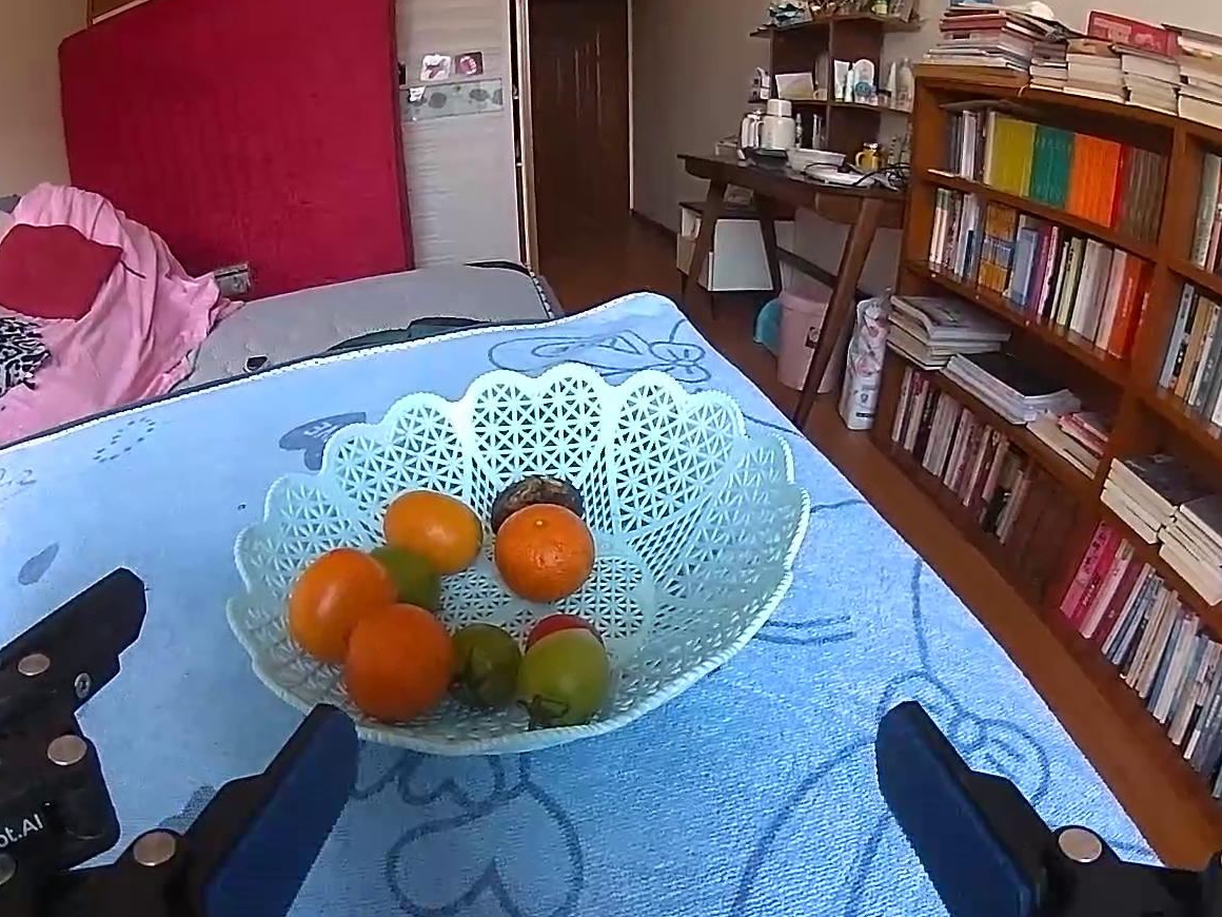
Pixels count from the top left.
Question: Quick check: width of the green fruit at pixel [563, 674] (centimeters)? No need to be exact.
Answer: The width across the green fruit at pixel [563, 674] works out to 3 centimetres.

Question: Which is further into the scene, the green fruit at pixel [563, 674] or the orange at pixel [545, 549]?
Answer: Between the green fruit at pixel [563, 674] and the orange at pixel [545, 549], the object deeper in the scene is the orange.

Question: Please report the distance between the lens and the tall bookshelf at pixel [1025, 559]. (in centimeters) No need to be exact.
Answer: Looking through the camera, the tall bookshelf at pixel [1025, 559] is about 131 centimetres away.

